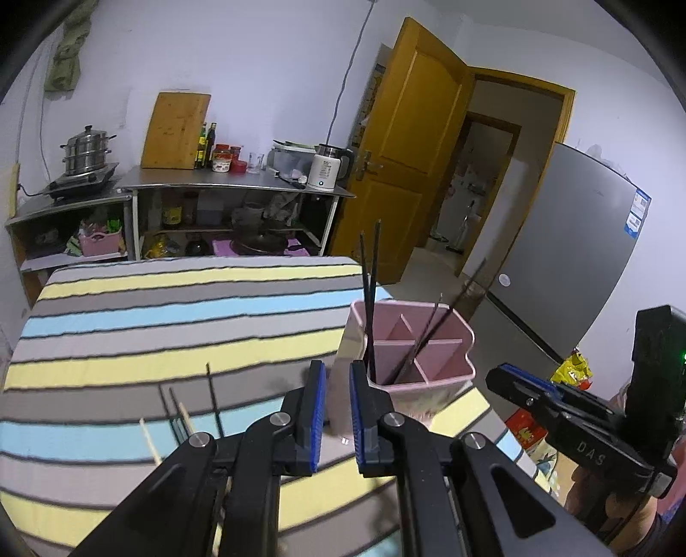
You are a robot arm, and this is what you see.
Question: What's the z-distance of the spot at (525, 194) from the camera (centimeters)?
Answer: 208.0 centimeters

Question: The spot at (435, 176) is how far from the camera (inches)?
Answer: 68.0 inches

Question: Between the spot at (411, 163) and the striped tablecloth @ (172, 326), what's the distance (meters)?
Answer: 1.690 meters

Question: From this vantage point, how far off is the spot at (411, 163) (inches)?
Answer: 60.6 inches

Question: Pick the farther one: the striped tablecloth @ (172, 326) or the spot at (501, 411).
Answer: the spot at (501, 411)

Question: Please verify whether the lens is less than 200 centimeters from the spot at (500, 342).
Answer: yep

